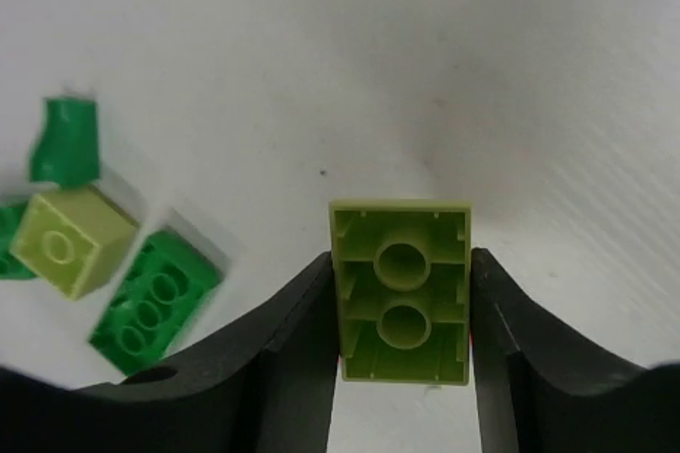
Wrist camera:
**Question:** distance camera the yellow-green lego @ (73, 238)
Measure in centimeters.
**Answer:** Maybe 21.7 centimeters.

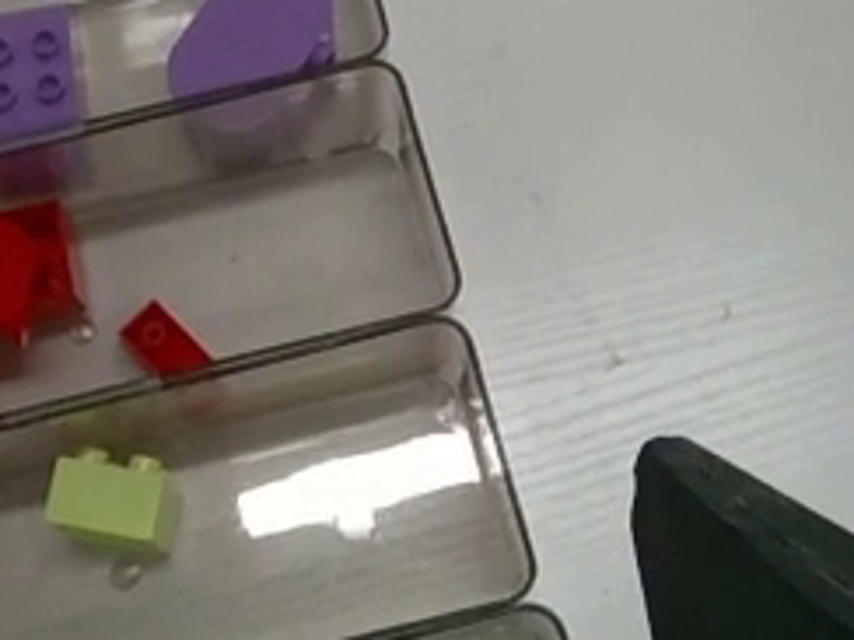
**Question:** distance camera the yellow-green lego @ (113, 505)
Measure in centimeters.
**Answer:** Maybe 38.9 centimeters.

